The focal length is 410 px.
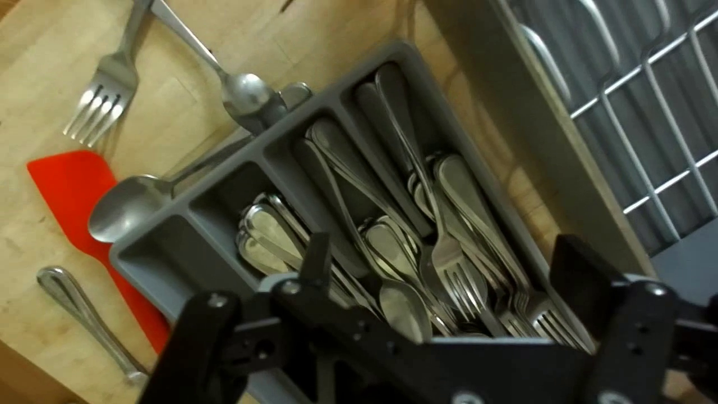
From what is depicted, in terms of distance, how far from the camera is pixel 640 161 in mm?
283

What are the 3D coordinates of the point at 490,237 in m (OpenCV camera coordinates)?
(0.097, 0.026, 0.311)

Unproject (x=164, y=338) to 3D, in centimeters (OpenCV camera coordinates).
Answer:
(-17.1, 11.7, 35.7)

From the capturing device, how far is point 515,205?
339 mm

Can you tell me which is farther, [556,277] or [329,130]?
[329,130]

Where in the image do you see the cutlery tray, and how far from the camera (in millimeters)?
[173,258], 327 millimeters

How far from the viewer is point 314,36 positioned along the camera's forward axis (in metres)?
0.285

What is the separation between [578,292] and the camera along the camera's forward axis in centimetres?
14.0

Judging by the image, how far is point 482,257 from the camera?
0.323 meters

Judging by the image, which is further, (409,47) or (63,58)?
(63,58)

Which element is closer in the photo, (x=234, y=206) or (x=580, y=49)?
(x=580, y=49)

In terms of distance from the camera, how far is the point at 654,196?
11.42 inches

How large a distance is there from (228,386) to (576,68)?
0.271 meters

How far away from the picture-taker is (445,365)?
0.263 ft

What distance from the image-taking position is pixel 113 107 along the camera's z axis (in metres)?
0.292

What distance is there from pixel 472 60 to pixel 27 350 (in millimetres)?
445

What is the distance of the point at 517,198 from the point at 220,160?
0.779ft

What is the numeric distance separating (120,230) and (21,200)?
0.287 ft
